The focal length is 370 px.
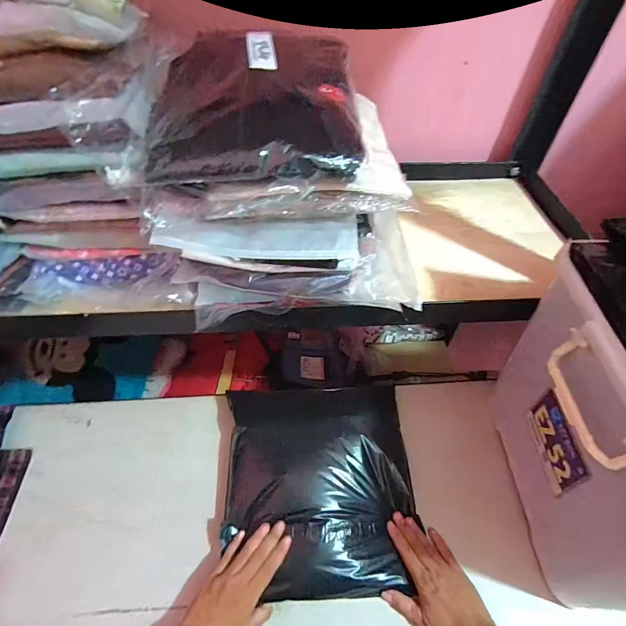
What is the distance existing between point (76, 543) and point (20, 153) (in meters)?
0.513

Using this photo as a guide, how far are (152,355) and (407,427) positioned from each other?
77.5 cm

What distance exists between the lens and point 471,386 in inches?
24.82

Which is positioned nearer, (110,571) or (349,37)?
(110,571)

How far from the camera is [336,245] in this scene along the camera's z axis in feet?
1.508

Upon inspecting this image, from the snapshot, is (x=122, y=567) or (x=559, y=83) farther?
(x=559, y=83)

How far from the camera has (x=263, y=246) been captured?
46.7cm

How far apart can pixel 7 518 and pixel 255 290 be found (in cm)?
48.2

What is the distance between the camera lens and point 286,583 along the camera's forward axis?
460 millimetres

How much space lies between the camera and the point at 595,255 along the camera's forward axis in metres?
0.409

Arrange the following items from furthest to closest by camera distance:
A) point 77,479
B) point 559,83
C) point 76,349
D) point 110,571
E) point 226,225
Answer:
1. point 76,349
2. point 559,83
3. point 77,479
4. point 110,571
5. point 226,225

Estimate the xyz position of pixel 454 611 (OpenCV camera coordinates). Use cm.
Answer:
(16.6, 35.1, 43.5)

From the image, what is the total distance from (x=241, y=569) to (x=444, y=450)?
35.2cm

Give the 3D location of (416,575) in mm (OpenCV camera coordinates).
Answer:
(132, 333, 469)

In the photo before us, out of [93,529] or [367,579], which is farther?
[93,529]

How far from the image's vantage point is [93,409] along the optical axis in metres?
0.629

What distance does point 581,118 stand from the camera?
77.1cm

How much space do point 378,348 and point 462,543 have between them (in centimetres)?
70.4

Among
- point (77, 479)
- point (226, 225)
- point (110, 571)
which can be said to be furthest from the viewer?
point (77, 479)

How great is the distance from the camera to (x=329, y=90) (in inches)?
17.51

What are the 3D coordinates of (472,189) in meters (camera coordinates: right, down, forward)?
(0.337, -0.259, 0.780)

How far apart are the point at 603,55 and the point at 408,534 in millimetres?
943

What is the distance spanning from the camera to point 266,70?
0.434m
